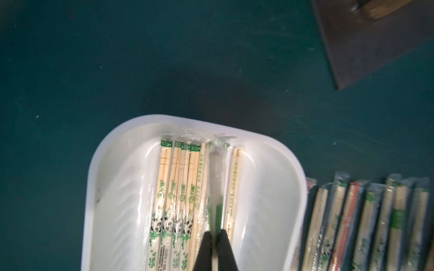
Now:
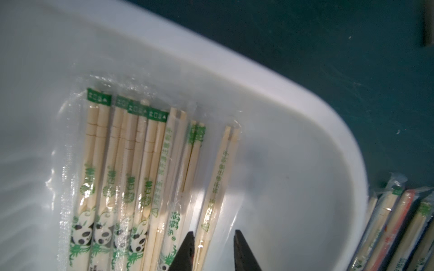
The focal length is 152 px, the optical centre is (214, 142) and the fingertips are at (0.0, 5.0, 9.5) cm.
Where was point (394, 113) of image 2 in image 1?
[328, 131]
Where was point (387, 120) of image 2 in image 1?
[324, 135]
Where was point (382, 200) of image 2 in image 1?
[334, 191]
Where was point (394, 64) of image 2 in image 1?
[320, 102]
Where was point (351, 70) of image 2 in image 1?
[292, 108]
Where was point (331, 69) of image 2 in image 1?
[279, 109]
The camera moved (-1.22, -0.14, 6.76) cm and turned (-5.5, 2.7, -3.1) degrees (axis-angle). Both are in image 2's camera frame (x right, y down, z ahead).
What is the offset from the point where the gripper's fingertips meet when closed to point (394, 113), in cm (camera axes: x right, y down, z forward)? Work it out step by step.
In image 1: (328, 131)
Lens distortion: small
With the camera's turn undone = (328, 131) rotated by (5.5, -2.7, 3.1) degrees = (319, 123)
Shift in x = 319 - 394 = -75 px
Pixels from centre = 319 - 214 = 105 px
Depth = (focal length × move right - pixels from centre × move ahead) / shift = (152 × (-1.22) - 105 × 6.76) / (-75) = (-185.44 - 709.8) / (-75) = -895.24 / (-75) = 11.9 cm
Right of the camera ≈ 14.2 cm
Down from the camera ≈ -2.1 cm
From the fingertips = (right, down, depth) - fingertips = (14.2, -2.1, 11.9) - (0.0, 5.0, 9.5) = (14.2, -7.1, 2.4) cm
Between the fingers? no
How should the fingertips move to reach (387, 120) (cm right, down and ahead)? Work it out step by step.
In image 1: (324, 135)
Lens distortion: small
With the camera's turn undone = (324, 135) rotated by (5.5, -2.7, 3.1) degrees = (315, 126)
Shift in x = 315 - 387 = -72 px
Pixels from centre = 315 - 214 = 101 px
Depth = (focal length × move right - pixels from centre × move ahead) / shift = (152 × (-1.22) - 101 × 6.76) / (-72) = (-185.44 - 682.76) / (-72) = -868.2 / (-72) = 12.1 cm
Right of the camera = (x - centre x) × depth / focal length = (387 - 214) × 12.1 / 152 = 13.8 cm
Down from the camera = (y - centre y) × depth / focal length = (120 - 142) × 12.1 / 152 = -1.8 cm
From the fingertips = (right, down, depth) - fingertips = (13.8, -1.8, 12.1) - (0.0, 5.0, 9.5) = (13.8, -6.8, 2.6) cm
Between the fingers? no
